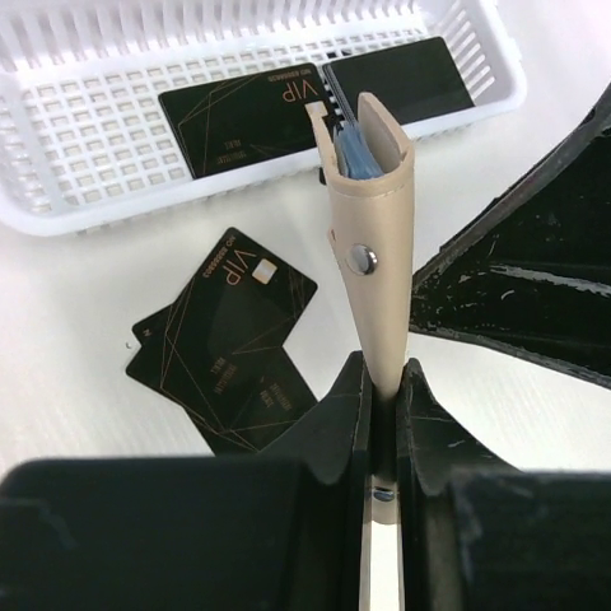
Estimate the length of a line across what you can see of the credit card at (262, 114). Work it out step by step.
Physical size ≈ 8.5 cm
Endpoints: (176, 136), (329, 98)
Apparent size = sqrt((329 - 176)^2 + (136 - 98)^2) = 158 px
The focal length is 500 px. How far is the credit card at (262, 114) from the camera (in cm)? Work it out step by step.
Distance from the camera = focal length * physical size / apparent size = 500 * 8.5 / 158 = 26.9 cm
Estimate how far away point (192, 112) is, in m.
0.243
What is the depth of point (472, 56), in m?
0.303
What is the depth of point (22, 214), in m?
0.178
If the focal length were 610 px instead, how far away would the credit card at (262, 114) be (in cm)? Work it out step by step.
Distance from the camera = focal length * physical size / apparent size = 610 * 8.5 / 158 = 32.8 cm
